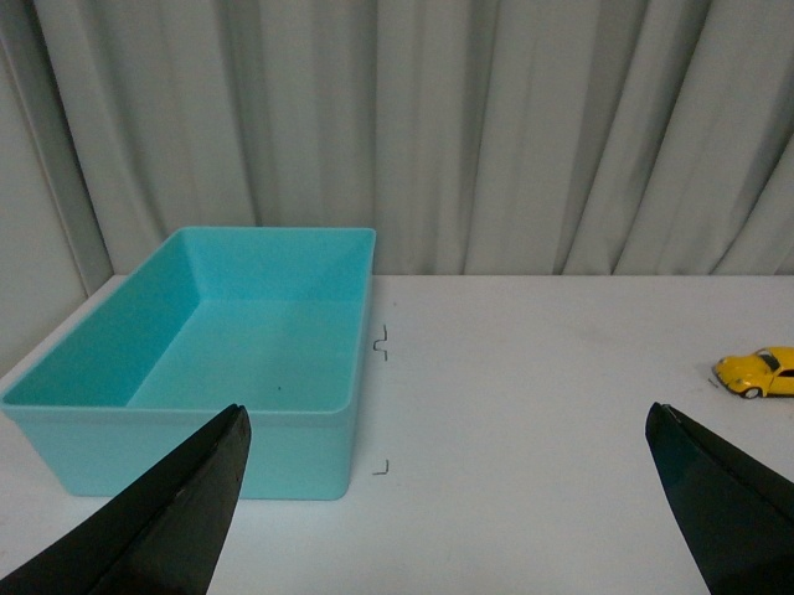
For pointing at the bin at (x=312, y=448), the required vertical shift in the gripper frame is down.
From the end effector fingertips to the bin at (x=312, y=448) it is 10 inches.
